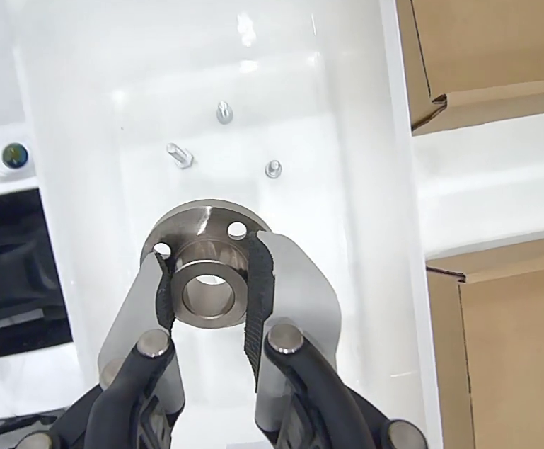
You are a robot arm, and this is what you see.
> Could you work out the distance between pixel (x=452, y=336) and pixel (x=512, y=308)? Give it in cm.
10.0 cm
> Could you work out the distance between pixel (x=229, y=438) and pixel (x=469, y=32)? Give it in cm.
38.3 cm
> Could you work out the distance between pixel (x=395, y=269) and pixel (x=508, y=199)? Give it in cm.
10.8 cm
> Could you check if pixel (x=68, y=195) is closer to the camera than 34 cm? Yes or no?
Yes
